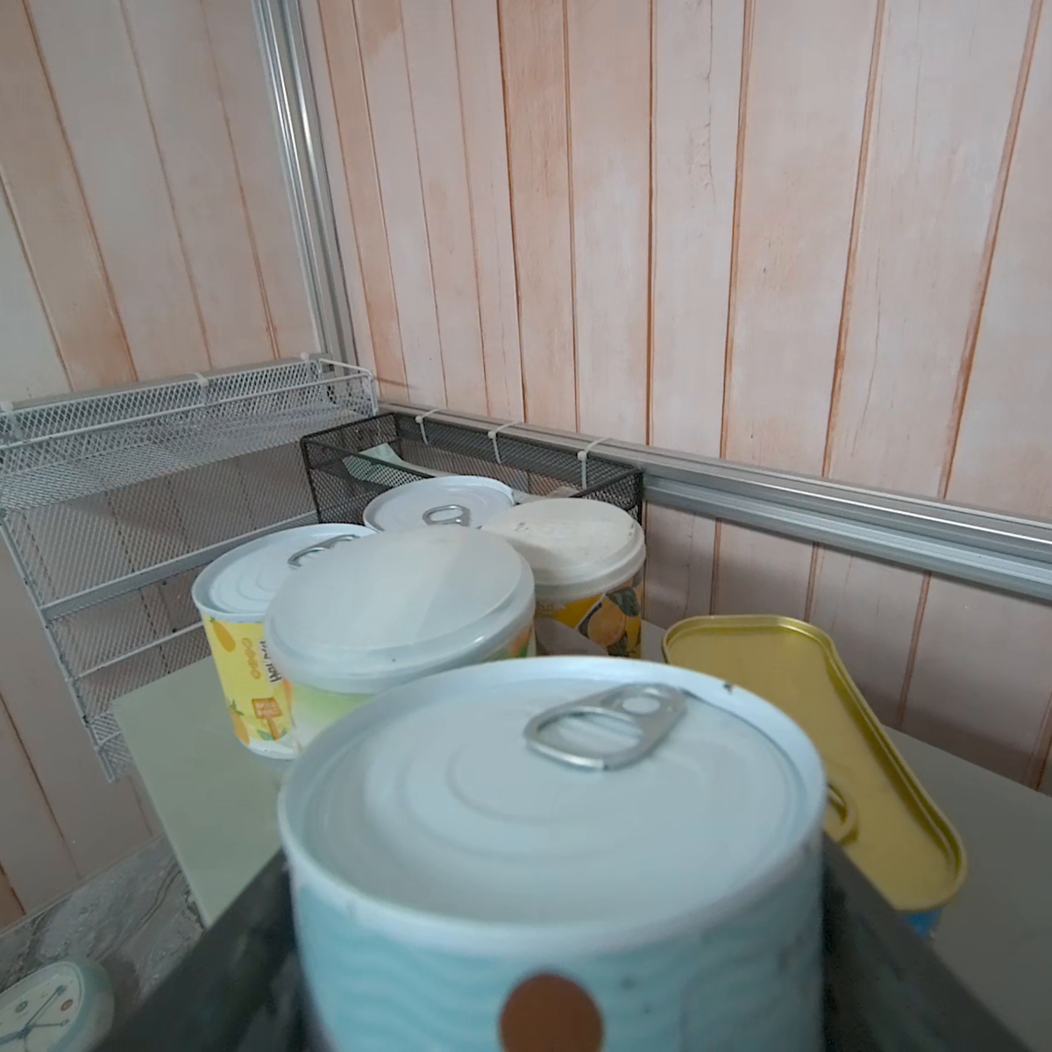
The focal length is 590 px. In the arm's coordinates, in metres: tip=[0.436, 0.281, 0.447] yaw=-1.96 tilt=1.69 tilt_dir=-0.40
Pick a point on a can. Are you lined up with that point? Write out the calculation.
Can: pixel (777, 655)
Spot straight below the gripper: (539, 848)
Offset right in the picture ≈ 0.075 m
Offset up in the picture ≈ 0.090 m
Picture right, in the arm's axes = (cos(yaw), sin(yaw)) = (cos(-1.96), sin(-1.96)) = (-0.379, -0.925)
Picture up, in the arm's axes = (-sin(yaw), cos(yaw)) = (0.925, -0.379)
Move = offset right × picture right + offset up × picture up = 0.075 × (-0.379, -0.925) + 0.090 × (0.925, -0.379) = (0.055, -0.103) m
Target = tip + move = (0.436, 0.281) + (0.055, -0.103) = (0.491, 0.178) m
Length of the move = √(0.055² + (-0.103)²) = 0.117 m
Lined up (within 0.02 m)? 0.117 ≥ 0.02, so no
